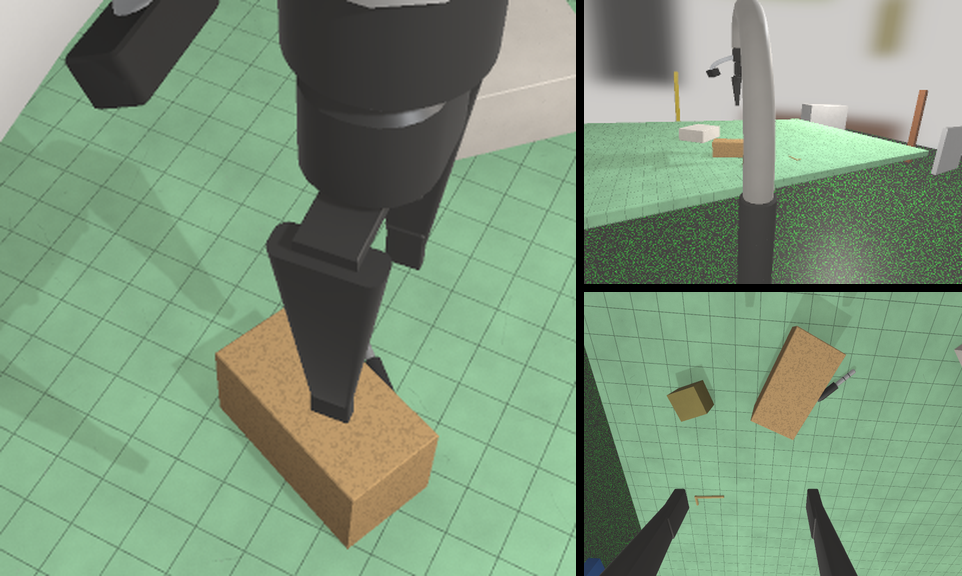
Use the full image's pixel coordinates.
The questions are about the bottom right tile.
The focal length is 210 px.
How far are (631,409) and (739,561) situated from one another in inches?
15.45

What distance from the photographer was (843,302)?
0.250 metres

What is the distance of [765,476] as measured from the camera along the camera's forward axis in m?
0.368

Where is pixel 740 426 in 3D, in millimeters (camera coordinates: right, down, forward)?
(-50, -12, 324)

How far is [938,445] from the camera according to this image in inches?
13.36

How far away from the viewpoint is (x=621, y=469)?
1.167m

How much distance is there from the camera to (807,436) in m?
0.331

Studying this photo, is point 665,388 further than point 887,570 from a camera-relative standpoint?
No

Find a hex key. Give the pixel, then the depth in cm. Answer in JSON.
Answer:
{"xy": [707, 497], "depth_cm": 38.4}

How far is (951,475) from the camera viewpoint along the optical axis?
36.7 centimetres

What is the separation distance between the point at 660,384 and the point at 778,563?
45.1 cm

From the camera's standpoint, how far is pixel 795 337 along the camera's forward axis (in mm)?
213

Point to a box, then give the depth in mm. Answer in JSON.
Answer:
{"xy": [795, 382], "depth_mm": 233}

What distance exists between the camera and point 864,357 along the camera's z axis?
0.913 feet

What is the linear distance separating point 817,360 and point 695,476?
0.282 metres

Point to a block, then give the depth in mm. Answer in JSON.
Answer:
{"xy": [691, 400], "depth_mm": 266}

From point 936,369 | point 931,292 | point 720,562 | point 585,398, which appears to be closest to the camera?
point 931,292

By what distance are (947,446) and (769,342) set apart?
0.331 m

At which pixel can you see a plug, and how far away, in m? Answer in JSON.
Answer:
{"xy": [835, 385], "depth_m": 0.285}

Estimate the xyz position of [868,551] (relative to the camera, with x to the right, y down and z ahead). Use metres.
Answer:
(0.213, 0.261, 0.460)

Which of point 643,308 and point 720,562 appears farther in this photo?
point 720,562
